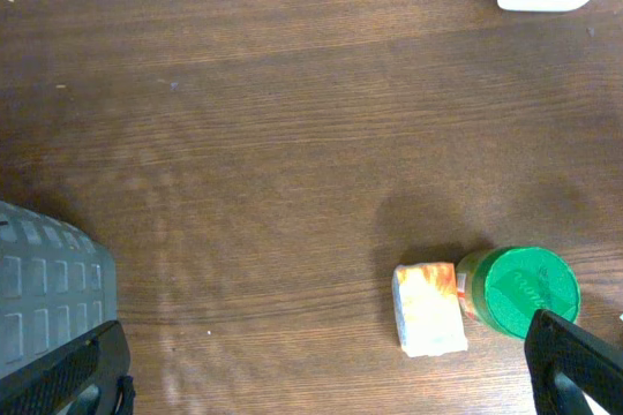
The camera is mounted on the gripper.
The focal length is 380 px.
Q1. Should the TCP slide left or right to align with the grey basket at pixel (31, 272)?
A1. left

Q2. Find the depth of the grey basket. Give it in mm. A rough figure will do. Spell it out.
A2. two hundred forty millimetres

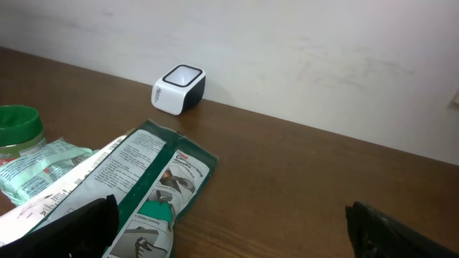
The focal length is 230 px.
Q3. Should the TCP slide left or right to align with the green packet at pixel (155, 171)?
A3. left

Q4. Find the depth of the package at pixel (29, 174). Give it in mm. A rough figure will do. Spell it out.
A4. two hundred sixty-eight millimetres

